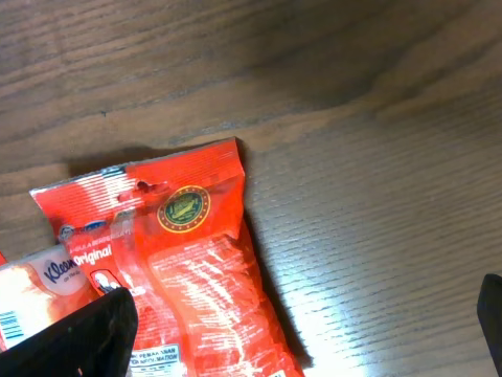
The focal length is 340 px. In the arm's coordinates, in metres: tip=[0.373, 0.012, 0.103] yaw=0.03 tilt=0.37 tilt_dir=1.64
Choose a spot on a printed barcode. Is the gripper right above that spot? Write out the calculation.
Printed barcode: at (13, 331)
Going straight down, the gripper lands at: (302, 233)
Gap right in the image ≈ -0.137 m
Gap up in the image ≈ -0.039 m
Image right, in the arm's axes = (cos(yaw), sin(yaw)) = (cos(0.03), sin(0.03)) = (1.000, 0.030)
Image up, in the arm's axes = (-sin(yaw), cos(yaw)) = (-0.030, 1.000)
Move = gap right × image right + gap up × image up = -0.137 × (1.000, 0.030) + (-0.039) × (-0.030, 1.000) = (-0.136, -0.043) m
New position = tip + move = (0.373, 0.012) + (-0.136, -0.043) = (0.237, -0.031) m
Distance to move = √((-0.136)² + (-0.043)²) = 0.143 m
Lined up (within 0.02 m)? 0.143 ≥ 0.02, so no
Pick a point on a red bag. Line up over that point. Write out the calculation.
Red bag: at (145, 216)
Going straight down, the gripper lands at: (302, 233)
Gap right in the image ≈ -0.084 m
Gap up in the image ≈ 0.014 m
Image right, in the arm's axes = (cos(yaw), sin(yaw)) = (cos(0.03), sin(0.03)) = (1.000, 0.030)
Image up, in the arm's axes = (-sin(yaw), cos(yaw)) = (-0.030, 1.000)
Move = gap right × image right + gap up × image up = -0.084 × (1.000, 0.030) + 0.014 × (-0.030, 1.000) = (-0.084, 0.011) m
New position = tip + move = (0.373, 0.012) + (-0.084, 0.011) = (0.289, 0.023) m
Distance to move = √((-0.084)² + 0.011²) = 0.085 m
Lined up to begin with (within 0.02 m)? 0.085 ≥ 0.02, so no
